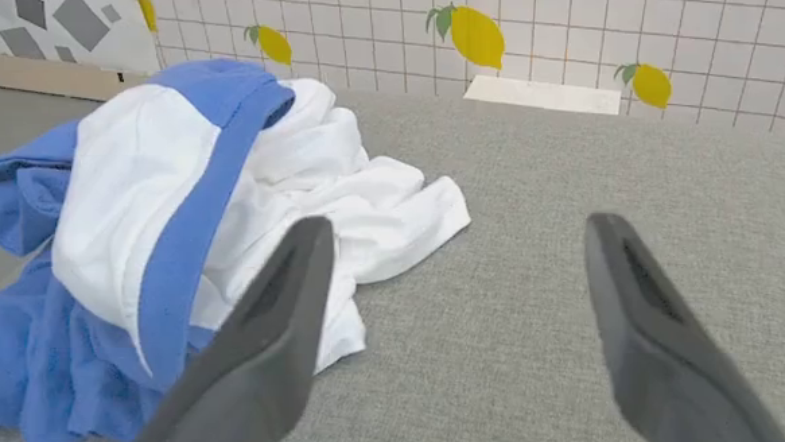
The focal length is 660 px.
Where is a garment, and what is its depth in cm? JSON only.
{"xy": [128, 251], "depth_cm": 22.6}
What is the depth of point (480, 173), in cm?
39.1
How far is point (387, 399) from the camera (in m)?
0.259
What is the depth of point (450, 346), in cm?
27.8
